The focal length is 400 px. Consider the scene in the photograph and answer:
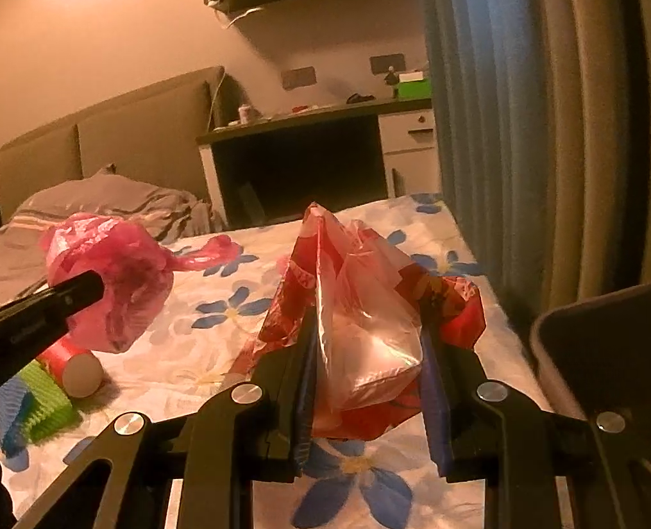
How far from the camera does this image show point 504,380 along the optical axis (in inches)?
11.15

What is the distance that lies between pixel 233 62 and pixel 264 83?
21.0cm

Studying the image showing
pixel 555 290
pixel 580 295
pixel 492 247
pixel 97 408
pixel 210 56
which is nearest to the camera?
pixel 97 408

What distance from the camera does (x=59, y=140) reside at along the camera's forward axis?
1899mm

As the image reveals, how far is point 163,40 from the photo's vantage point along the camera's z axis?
1.81 m

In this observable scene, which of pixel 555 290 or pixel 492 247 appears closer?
pixel 555 290

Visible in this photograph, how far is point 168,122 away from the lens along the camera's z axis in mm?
1769

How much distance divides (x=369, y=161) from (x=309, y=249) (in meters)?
1.50

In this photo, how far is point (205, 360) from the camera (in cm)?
39.8

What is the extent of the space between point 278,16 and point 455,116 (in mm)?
1281

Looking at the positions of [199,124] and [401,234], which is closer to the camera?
[401,234]

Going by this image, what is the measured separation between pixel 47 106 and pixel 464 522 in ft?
9.45

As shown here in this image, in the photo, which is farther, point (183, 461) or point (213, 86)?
point (213, 86)

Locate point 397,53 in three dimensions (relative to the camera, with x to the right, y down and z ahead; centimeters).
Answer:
(35.3, -106.6, 178.5)

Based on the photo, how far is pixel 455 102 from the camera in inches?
38.66

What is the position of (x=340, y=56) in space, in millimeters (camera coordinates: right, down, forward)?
(58, -1050, 1821)

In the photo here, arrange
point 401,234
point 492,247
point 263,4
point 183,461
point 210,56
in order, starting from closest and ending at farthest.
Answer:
point 183,461
point 401,234
point 492,247
point 263,4
point 210,56

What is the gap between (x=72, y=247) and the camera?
7.94 inches

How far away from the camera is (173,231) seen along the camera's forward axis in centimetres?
145.4

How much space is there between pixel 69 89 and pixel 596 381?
9.051ft

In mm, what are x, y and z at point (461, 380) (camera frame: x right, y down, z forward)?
(32, 29, 89)

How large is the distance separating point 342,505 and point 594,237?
0.36 metres

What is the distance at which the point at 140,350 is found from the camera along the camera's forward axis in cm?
43.0
